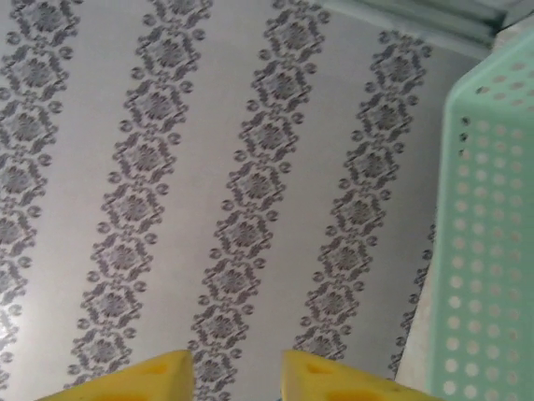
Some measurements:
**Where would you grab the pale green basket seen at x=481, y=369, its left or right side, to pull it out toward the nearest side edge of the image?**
right

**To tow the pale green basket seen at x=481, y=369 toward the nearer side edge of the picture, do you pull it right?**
yes

